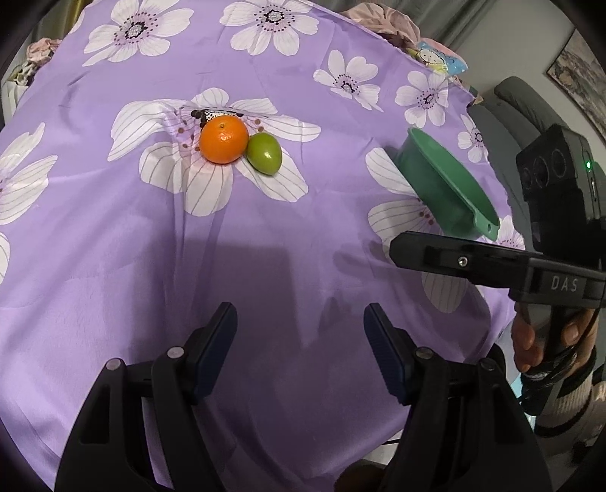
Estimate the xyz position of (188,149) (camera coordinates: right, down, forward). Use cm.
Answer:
(-10.6, -9.0, 18.1)

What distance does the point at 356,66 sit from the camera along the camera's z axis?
1.695 ft

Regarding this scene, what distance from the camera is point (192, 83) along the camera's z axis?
0.255m

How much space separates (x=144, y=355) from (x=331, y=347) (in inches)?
4.49

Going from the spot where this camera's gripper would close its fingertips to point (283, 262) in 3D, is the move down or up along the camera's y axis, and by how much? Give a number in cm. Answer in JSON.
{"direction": "up", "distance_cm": 2.4}

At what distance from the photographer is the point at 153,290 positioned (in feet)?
0.306

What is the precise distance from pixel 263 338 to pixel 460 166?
43.7 centimetres

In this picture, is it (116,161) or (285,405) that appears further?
(116,161)

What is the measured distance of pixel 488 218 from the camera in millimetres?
294

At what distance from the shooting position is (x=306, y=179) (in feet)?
0.768

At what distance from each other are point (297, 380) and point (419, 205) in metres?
0.229

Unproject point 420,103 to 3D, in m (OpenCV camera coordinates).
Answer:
(0.403, -0.494, 0.611)

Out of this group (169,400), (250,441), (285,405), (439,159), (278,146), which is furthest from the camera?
(439,159)

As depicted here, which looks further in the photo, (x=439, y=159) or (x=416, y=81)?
(x=416, y=81)

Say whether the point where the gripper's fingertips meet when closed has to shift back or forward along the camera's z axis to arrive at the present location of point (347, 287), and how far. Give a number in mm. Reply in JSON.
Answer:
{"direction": "forward", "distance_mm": 49}

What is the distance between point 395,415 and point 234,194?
215 mm

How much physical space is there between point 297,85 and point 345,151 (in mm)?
251

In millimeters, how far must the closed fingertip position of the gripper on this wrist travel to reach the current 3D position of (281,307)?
23

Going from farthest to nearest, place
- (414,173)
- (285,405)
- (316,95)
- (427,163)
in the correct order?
1. (316,95)
2. (414,173)
3. (427,163)
4. (285,405)

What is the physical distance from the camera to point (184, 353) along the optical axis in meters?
0.070

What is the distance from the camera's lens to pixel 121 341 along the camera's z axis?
0.241ft

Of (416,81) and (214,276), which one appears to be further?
(416,81)

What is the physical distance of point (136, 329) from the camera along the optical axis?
79 millimetres

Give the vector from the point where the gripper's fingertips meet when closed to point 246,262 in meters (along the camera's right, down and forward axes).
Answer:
(-0.039, -0.025, 0.025)

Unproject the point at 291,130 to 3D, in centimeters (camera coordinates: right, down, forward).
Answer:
(-1.4, -12.9, 23.3)

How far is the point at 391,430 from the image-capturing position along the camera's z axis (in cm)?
11.8

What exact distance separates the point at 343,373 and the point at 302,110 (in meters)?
0.354
